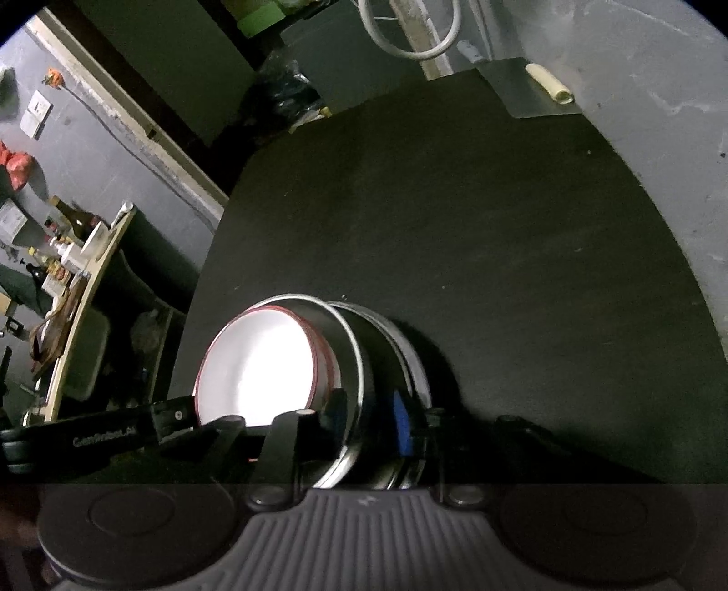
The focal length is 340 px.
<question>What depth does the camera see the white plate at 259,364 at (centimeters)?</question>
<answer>I'd say 16 centimeters.</answer>
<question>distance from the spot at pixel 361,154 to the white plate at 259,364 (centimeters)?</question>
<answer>Roughly 30 centimeters.</answer>
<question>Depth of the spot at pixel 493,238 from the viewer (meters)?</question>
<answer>It's roughly 0.23 meters from the lens.</answer>
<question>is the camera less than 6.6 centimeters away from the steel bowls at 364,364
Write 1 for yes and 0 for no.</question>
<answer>0</answer>
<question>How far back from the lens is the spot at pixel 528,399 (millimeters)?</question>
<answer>The camera is 172 millimeters from the spot at pixel 528,399.</answer>
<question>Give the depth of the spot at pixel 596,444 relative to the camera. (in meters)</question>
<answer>Roughly 0.14 meters.</answer>
